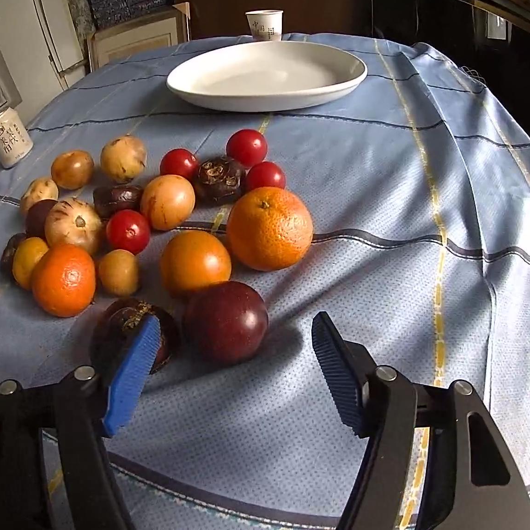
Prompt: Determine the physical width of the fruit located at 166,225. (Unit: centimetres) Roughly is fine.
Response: The fruit located at 166,225: about 4 cm.

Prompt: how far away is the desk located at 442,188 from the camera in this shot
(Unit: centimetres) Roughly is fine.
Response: That's 18 cm.

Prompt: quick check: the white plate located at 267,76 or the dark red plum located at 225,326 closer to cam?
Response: Should be the dark red plum.

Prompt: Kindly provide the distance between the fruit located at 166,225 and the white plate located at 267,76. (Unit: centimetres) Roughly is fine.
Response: 29 cm

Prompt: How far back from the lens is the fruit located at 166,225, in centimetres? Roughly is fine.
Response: It's about 19 cm away.

